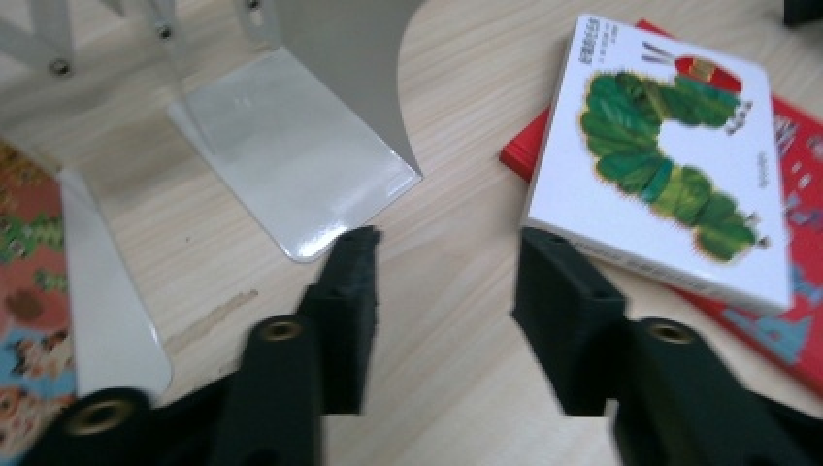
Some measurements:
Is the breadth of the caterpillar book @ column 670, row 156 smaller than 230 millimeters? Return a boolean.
True
